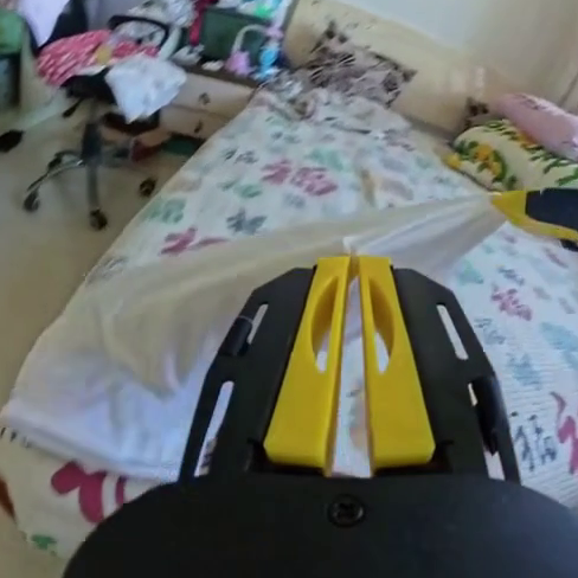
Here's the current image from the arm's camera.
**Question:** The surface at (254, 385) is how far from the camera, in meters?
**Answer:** About 0.079 meters.

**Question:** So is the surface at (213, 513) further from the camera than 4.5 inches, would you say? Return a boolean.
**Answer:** False

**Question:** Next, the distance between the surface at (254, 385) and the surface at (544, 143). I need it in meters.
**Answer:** About 1.601 meters.

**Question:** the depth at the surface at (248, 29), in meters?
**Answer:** About 1.305 meters.

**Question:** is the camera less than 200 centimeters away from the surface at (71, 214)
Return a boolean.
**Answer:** True

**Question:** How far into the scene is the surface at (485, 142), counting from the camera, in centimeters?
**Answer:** About 122.4 centimeters.

